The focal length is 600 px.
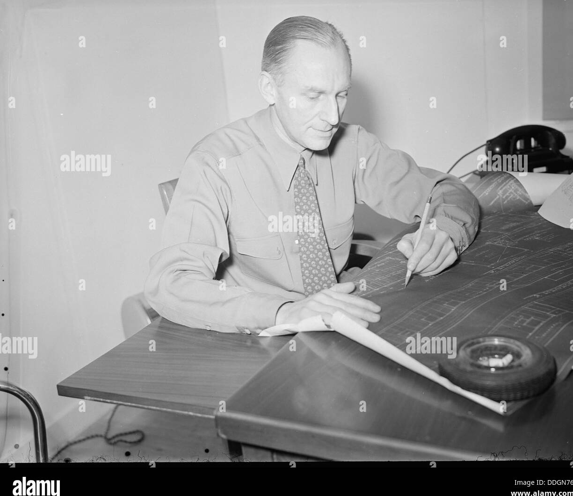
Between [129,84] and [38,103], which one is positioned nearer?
[38,103]

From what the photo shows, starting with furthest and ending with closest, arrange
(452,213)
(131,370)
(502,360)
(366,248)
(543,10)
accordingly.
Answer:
(543,10) > (366,248) > (452,213) > (131,370) > (502,360)

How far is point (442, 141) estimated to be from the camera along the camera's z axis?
2.70 m

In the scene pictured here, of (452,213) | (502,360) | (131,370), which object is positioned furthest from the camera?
(452,213)

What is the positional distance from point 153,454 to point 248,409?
0.91m

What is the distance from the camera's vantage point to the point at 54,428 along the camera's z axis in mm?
1789

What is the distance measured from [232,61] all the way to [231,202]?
1244 mm

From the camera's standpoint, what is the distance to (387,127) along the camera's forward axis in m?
2.64

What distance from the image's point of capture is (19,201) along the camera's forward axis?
1.61 meters

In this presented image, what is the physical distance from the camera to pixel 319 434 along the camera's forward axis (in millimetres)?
788

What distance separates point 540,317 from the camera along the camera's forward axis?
3.42 feet

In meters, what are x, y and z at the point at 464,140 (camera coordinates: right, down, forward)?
(0.80, -0.48, 2.70)

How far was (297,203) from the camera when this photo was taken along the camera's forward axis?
1.64 m

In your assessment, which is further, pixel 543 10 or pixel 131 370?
pixel 543 10

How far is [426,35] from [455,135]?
0.45 m

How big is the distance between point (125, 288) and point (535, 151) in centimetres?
162

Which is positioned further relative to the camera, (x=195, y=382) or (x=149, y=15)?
(x=149, y=15)

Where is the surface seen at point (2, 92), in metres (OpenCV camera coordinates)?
(-0.73, -0.40, 1.56)

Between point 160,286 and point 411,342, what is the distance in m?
0.55

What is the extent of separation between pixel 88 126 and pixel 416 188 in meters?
0.99

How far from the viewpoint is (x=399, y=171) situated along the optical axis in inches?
72.5

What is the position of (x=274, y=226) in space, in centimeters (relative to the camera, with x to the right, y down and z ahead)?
(-3, -6, 164)

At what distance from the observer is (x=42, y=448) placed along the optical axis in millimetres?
1239
